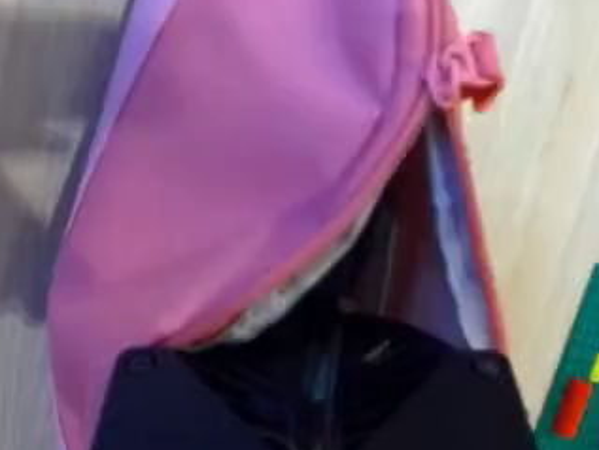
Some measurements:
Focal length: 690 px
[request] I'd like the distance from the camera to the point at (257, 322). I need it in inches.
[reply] 6.4 in
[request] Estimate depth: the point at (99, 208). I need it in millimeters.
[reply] 186 mm
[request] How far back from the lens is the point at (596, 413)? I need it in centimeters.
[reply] 40.0 cm
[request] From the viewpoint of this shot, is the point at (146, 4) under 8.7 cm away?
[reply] No
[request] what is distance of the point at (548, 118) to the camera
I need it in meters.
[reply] 0.324 m
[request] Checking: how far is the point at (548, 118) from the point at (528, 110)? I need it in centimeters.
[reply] 1.6 cm
